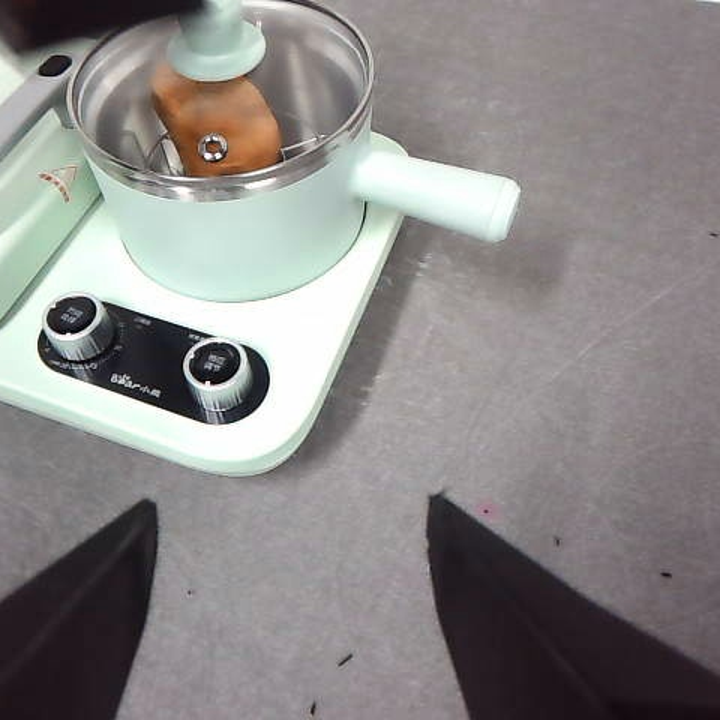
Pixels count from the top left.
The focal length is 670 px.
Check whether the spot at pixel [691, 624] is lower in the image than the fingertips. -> Yes
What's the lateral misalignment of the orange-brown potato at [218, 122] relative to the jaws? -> 36 millimetres left
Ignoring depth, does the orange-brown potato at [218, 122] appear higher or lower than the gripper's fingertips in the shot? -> Higher
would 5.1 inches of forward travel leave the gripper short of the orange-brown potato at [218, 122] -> Yes
